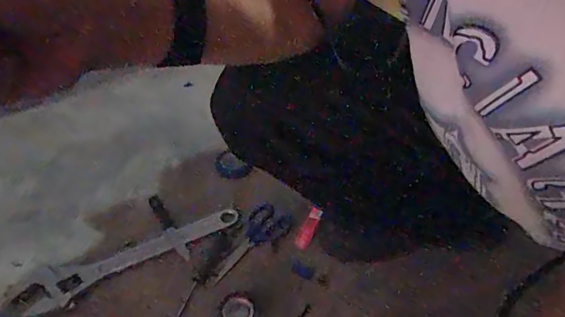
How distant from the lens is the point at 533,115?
197 mm

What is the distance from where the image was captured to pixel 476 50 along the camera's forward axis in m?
0.204

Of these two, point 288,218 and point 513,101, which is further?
point 288,218

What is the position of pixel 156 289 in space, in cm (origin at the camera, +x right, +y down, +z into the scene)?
(-19.1, 19.9, 64.5)

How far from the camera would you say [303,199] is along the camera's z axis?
0.712 m

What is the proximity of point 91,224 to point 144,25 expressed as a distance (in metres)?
0.546

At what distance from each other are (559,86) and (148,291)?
606 mm

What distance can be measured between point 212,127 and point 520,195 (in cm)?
73.2

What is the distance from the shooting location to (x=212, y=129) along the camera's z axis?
2.976 feet

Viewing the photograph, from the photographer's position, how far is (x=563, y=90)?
0.186m

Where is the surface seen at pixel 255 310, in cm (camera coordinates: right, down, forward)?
(-3.8, 22.0, 61.6)

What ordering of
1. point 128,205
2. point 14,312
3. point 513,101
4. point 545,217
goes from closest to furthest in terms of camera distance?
point 513,101 < point 545,217 < point 14,312 < point 128,205

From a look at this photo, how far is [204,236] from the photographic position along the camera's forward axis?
706 millimetres

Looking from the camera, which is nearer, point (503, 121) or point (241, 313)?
point (503, 121)

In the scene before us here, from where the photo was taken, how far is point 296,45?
1.200 ft

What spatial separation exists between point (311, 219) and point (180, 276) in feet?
0.730

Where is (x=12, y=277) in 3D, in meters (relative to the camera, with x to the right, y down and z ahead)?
(-0.397, 0.175, 0.628)

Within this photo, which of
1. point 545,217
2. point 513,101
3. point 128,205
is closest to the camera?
point 513,101

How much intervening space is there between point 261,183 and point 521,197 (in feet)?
1.806

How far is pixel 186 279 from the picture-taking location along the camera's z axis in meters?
0.655

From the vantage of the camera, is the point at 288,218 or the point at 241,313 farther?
the point at 288,218

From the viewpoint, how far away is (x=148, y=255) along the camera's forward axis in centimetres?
69.1

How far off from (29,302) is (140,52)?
1.715ft
